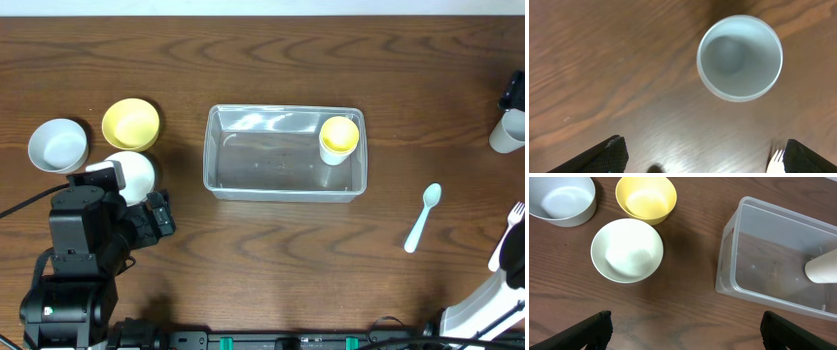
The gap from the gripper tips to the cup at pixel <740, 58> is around 7.3 in.
